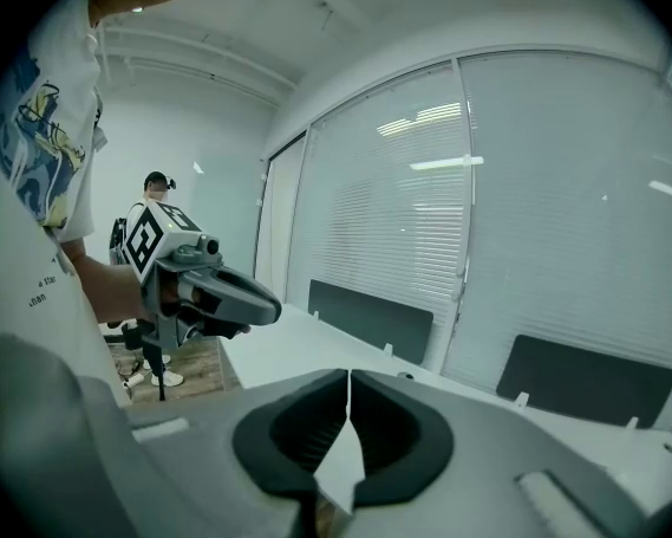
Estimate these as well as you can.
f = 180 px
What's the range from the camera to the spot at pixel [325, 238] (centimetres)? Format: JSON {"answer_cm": 115}
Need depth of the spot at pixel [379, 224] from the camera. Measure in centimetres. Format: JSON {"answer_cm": 86}
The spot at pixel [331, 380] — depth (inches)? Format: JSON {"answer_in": 3}
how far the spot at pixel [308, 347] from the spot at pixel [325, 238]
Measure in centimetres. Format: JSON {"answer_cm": 68}
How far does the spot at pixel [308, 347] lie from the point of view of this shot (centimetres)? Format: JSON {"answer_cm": 76}
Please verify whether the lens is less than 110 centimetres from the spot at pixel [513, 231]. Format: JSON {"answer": true}
